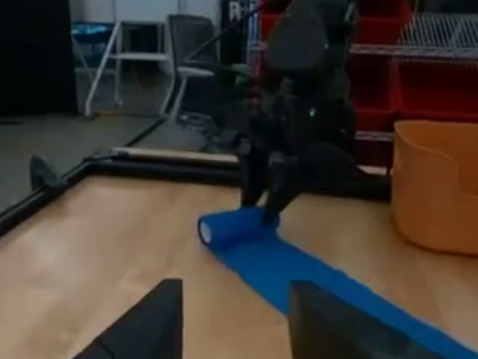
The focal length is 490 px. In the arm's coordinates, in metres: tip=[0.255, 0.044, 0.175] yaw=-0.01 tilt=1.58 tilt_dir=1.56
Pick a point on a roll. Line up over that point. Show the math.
Roll: at (226, 226)
Where the gripper would land: below the picture
Gap right in the picture ≈ 0.033 m
Gap up in the picture ≈ 0.421 m
Picture right, in the arm's axes = (cos(yaw), sin(yaw)) = (cos(-0.01), sin(-0.01)) = (1.000, -0.010)
Picture up, in the arm's axes = (-sin(yaw), cos(yaw)) = (0.010, 1.000)
Move = gap right × picture right + gap up × picture up = 0.033 × (1.000, -0.010) + 0.421 × (0.010, 1.000) = (0.037, 0.421) m
Target = tip + move = (0.255, 0.044) + (0.037, 0.421) = (0.292, 0.465) m
Distance to move = √(0.037² + 0.421²) = 0.423 m
Lined up before moving (within 0.02 m)? 0.423 ≥ 0.02, so no
